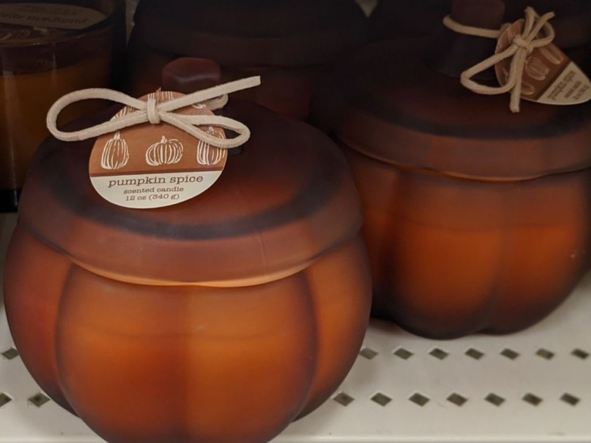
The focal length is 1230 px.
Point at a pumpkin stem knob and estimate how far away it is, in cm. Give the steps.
Pixel: (190, 75)
Edges: (162, 78), (221, 72)
Size in pixels = √((221 − 162)² + (78 − 72)²) = 59 px
Physical size ≈ 1.8 cm
Depth = focal length × physical size ÷ size in pixels = 1230 × 1.8 ÷ 59 = 37.5 cm
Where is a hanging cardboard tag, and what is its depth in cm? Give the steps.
Pixel: (154, 161)
Edges: (90, 174), (225, 149)
Size in pixels = √((225 − 90)² + (174 − 149)²) = 137 px
Physical size ≈ 4.1 cm
Depth = focal length × physical size ÷ size in pixels = 1230 × 4.1 ÷ 137 = 36.8 cm
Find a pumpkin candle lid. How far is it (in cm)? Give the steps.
Pixel: (206, 226)
Edges: (22, 222), (355, 198)
Size in pixels = √((355 − 22)² + (222 − 198)²) = 334 px
Physical size ≈ 9.9 cm
Depth = focal length × physical size ÷ size in pixels = 1230 × 9.9 ÷ 334 = 36.5 cm
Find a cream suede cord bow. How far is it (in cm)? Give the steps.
Pixel: (160, 114)
Edges: (48, 116), (260, 83)
Size in pixels = √((260 − 48)² + (116 − 83)²) = 215 px
Physical size ≈ 6.5 cm
Depth = focal length × physical size ÷ size in pixels = 1230 × 6.5 ÷ 215 = 37.2 cm
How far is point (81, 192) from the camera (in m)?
0.368
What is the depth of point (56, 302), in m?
0.370
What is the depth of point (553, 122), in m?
0.415
